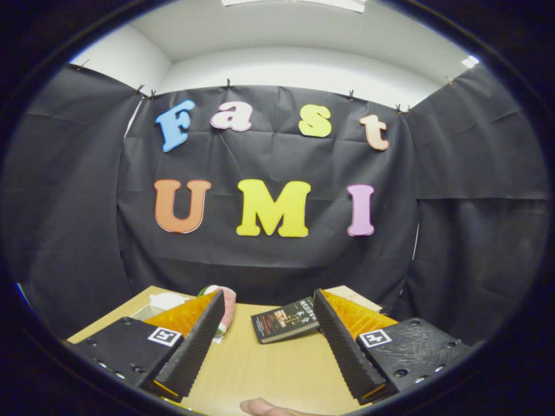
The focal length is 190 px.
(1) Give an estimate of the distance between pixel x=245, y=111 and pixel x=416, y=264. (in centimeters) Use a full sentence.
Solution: The distance of pixel x=245, y=111 from pixel x=416, y=264 is about 148.4 cm.
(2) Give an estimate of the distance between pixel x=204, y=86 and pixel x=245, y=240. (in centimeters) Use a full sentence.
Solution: The distance of pixel x=204, y=86 from pixel x=245, y=240 is about 119.4 cm.
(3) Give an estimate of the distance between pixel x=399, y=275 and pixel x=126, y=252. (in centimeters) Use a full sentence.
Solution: The distance of pixel x=399, y=275 from pixel x=126, y=252 is about 172.7 cm.
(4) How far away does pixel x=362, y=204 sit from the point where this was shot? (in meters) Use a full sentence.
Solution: The distance from the camera to pixel x=362, y=204 is 0.941 m.
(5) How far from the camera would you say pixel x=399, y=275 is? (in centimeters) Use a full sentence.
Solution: The distance from the camera to pixel x=399, y=275 is 91.8 cm.
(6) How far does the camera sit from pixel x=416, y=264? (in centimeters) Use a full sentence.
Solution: In camera coordinates, pixel x=416, y=264 has a depth of 86.3 cm.
